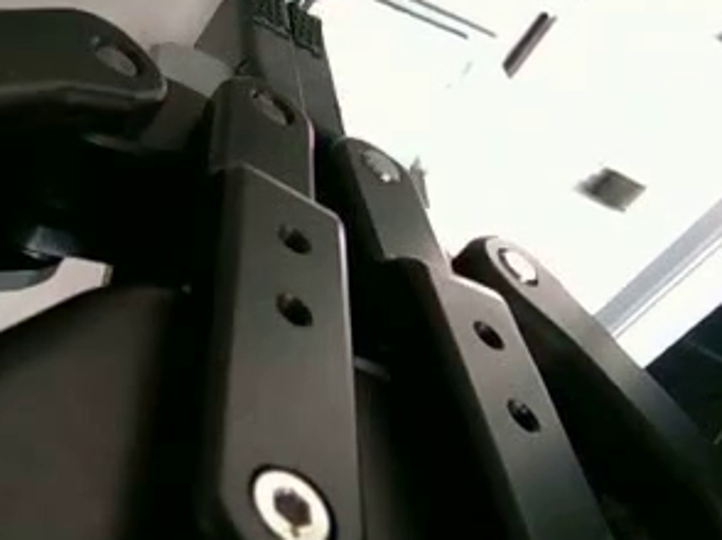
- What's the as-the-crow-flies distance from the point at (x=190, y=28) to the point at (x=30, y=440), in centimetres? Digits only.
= 12.2
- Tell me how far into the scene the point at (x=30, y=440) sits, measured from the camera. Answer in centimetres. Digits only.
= 7.0
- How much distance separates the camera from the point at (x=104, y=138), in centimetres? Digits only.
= 11.0
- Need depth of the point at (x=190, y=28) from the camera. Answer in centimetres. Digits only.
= 17.7
